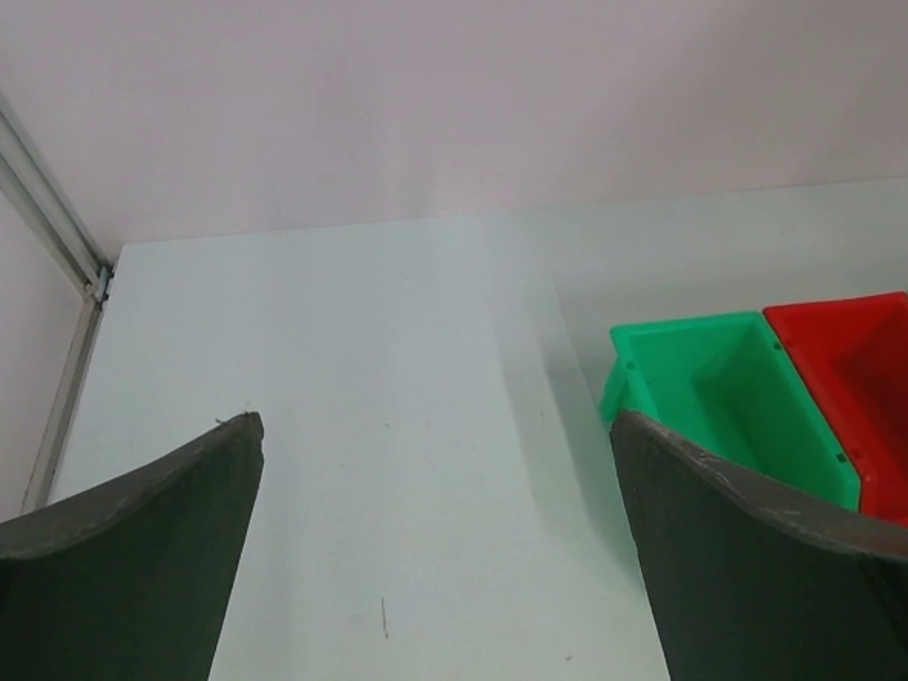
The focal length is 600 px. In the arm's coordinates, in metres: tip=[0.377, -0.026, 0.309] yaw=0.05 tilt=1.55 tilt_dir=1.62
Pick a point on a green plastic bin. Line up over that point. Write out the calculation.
Green plastic bin: at (715, 378)
Where the gripper would land: (449, 662)
Offset right in the picture ≈ 0.228 m
Offset up in the picture ≈ 0.213 m
Picture right, in the arm's axes = (cos(yaw), sin(yaw)) = (cos(0.05), sin(0.05)) = (0.999, 0.050)
Picture up, in the arm's axes = (-sin(yaw), cos(yaw)) = (-0.050, 0.999)
Move = offset right × picture right + offset up × picture up = 0.228 × (0.999, 0.050) + 0.213 × (-0.050, 0.999) = (0.217, 0.224) m
Goal = tip + move = (0.377, -0.026) + (0.217, 0.224) = (0.594, 0.198) m
Distance to move = √(0.217² + 0.224²) = 0.312 m
Lined up already (within 0.02 m)? 0.312 ≥ 0.02, so no
